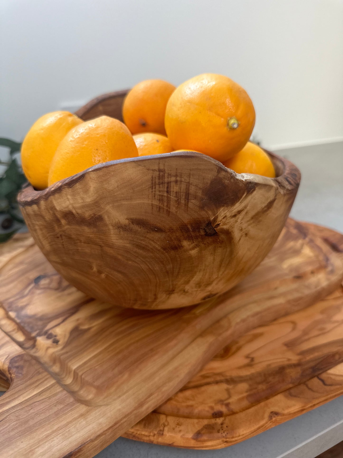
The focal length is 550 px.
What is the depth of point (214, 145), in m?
0.47
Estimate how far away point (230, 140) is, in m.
0.47
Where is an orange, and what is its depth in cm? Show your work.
Position in the image: (209, 116)
Opposite edges: (165, 111), (254, 122)
Span in pixels = √((254 − 165)² + (122 − 111)²) = 90 px
Physical span ≈ 7.6 cm
Depth = focal length × physical span ÷ span in pixels = 550 × 7.6 ÷ 90 = 46.4 cm
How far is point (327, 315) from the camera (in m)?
0.52
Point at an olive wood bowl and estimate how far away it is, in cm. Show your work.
Position in the image: (157, 224)
Opposite edges: (30, 228), (286, 217)
Span in pixels = √((286 − 30)² + (228 − 217)²) = 256 px
Physical span ≈ 19.2 cm
Depth = focal length × physical span ÷ span in pixels = 550 × 19.2 ÷ 256 = 41.2 cm
